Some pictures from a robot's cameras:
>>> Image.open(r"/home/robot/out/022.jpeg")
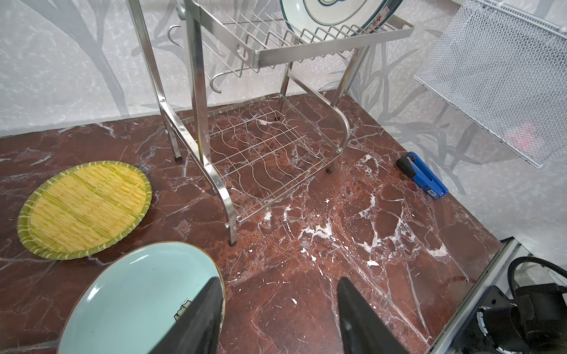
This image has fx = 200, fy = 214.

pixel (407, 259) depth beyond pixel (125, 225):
10.5cm
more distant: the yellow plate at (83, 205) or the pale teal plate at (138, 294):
the yellow plate
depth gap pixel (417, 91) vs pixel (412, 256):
21.9cm
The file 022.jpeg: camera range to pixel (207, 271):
32.9cm
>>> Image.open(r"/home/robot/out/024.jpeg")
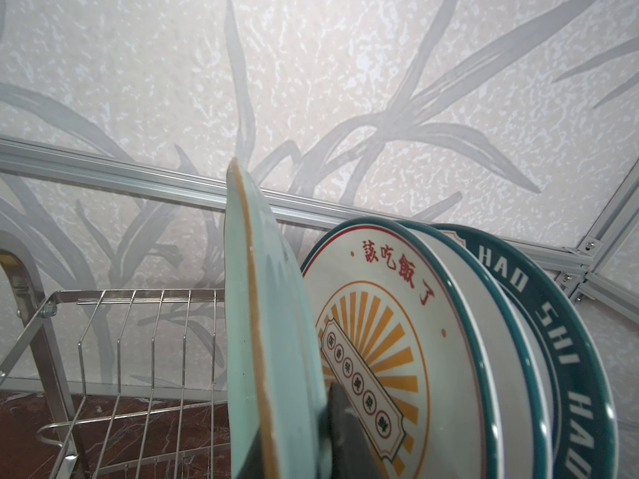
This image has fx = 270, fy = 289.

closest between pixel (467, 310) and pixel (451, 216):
pixel (467, 310)
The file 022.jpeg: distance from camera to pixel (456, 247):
50.0cm
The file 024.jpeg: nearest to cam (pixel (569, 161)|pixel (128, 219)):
pixel (128, 219)
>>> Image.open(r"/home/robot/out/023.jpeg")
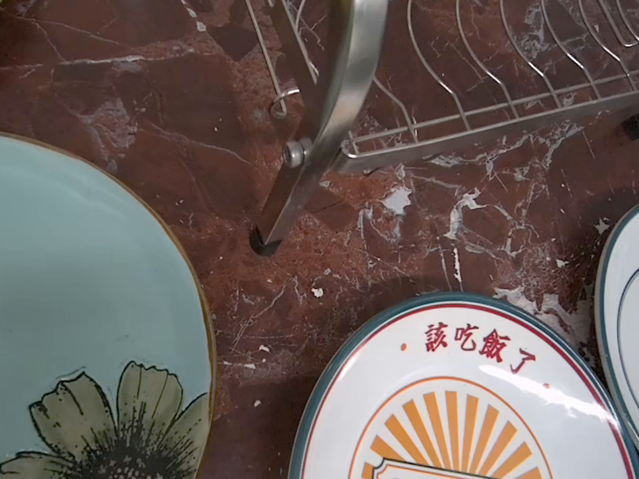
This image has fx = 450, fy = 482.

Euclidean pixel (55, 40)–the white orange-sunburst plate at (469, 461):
30.0cm
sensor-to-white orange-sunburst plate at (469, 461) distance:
23.9cm
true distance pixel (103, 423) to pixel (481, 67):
32.3cm
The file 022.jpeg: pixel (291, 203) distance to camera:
46.3cm
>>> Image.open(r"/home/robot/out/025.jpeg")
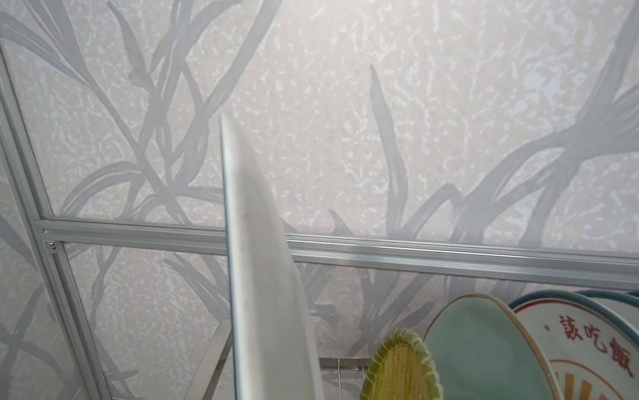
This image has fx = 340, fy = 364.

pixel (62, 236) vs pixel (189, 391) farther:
pixel (62, 236)
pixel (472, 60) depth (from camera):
39.2cm
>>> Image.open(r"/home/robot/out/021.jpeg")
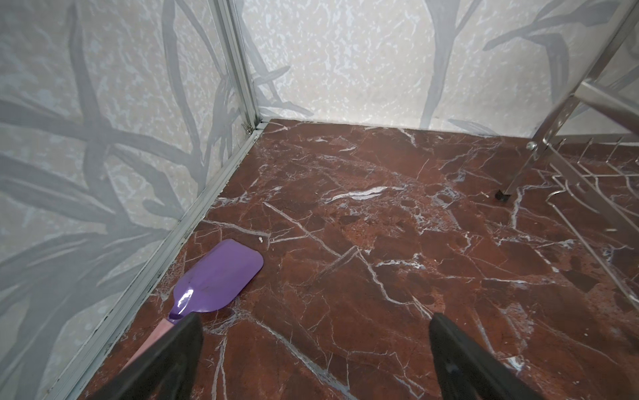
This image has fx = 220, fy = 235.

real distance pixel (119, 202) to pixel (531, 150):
51.4cm
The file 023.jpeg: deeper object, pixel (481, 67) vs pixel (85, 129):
pixel (481, 67)
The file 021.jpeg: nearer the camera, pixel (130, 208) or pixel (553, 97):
pixel (130, 208)
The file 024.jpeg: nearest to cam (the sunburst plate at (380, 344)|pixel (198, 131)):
the sunburst plate at (380, 344)
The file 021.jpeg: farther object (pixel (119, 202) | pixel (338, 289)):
pixel (119, 202)
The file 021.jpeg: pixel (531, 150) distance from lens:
26.3cm
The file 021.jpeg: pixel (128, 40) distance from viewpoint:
27.8cm
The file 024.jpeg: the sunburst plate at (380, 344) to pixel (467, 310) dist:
7.1cm
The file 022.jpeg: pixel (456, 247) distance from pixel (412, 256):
14.8cm
